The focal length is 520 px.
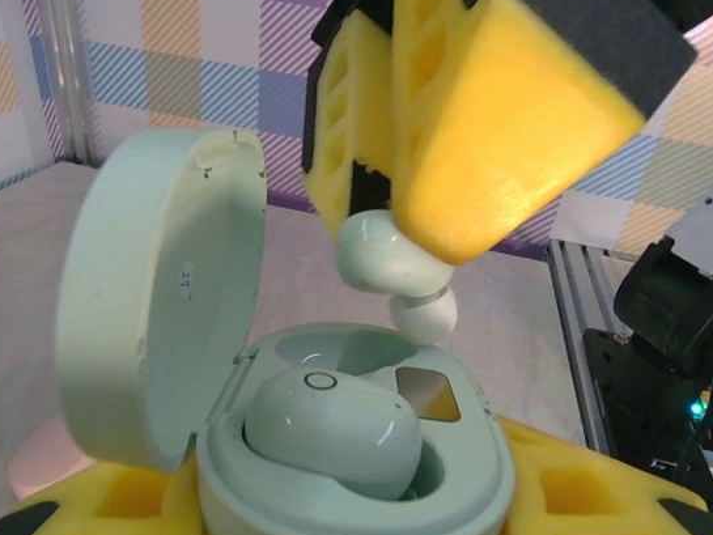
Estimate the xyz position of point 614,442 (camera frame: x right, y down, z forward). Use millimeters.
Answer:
(204, 138, 409)

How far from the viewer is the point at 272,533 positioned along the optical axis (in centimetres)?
4.9

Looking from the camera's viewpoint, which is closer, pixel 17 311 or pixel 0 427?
pixel 0 427

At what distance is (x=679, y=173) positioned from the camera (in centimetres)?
65.0

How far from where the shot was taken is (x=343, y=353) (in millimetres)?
90

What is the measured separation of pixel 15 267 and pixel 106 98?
1.201ft

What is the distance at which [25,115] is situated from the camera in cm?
71.2

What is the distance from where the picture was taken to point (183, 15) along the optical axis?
0.687 meters

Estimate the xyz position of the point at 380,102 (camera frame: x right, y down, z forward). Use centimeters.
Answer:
(0.5, -3.5, 10.7)

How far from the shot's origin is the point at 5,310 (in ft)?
1.511

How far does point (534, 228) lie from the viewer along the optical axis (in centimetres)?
72.4

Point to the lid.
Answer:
(156, 297)

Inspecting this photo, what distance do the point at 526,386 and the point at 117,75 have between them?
0.706m

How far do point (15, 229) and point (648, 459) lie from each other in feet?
2.196

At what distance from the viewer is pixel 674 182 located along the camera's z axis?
656mm

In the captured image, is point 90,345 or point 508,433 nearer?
point 90,345

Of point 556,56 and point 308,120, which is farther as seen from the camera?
point 308,120

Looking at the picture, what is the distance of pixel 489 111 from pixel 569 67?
13mm
